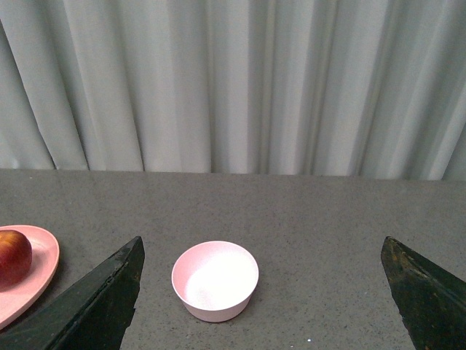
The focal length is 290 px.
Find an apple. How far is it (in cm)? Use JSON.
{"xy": [15, 244], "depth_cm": 41.5}
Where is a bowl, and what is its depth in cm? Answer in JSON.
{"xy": [215, 273], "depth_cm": 45.7}
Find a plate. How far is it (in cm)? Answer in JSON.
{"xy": [17, 298], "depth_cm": 41.4}
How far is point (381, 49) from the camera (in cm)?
59.4
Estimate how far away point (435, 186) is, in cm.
68.7
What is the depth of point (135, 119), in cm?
68.9
